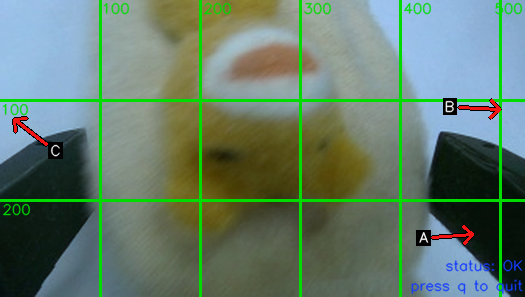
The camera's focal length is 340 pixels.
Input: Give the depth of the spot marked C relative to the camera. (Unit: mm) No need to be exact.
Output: 107 mm
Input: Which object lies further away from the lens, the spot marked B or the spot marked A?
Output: the spot marked B
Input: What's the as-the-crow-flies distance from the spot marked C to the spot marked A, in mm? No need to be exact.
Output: 137 mm
